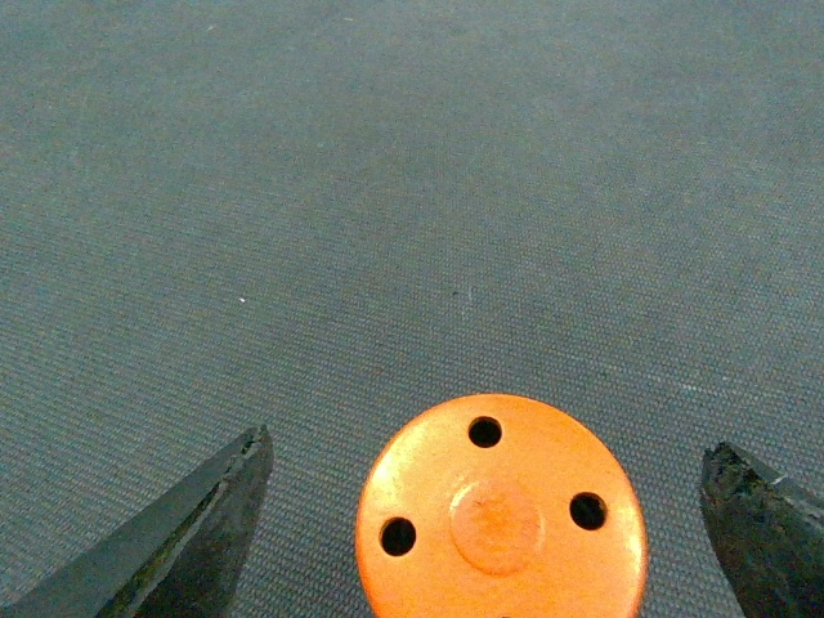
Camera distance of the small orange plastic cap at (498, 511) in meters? 0.087 m.
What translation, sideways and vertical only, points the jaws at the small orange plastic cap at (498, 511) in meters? 0.004 m right, 0.001 m down.
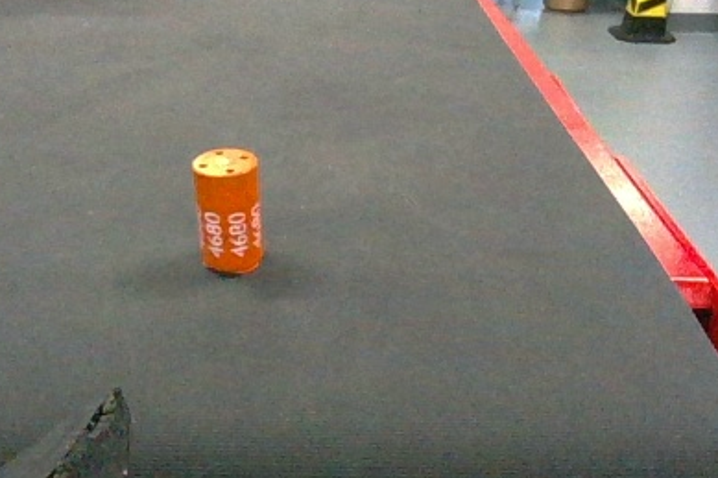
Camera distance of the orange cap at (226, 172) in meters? 0.496 m.
